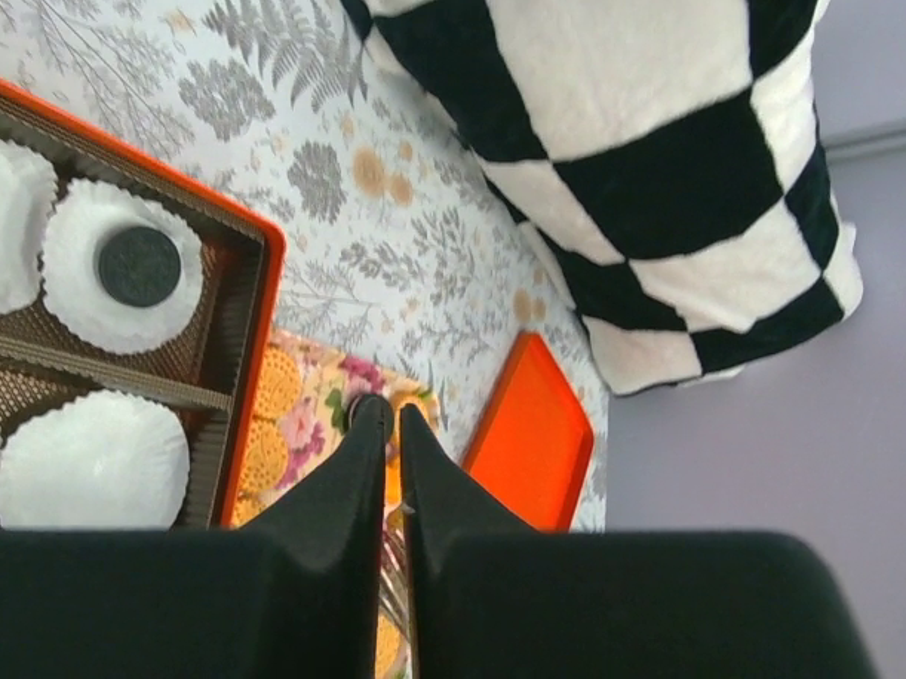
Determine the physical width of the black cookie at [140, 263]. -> About 1.7 inches.
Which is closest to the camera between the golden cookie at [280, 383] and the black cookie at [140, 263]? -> The black cookie.
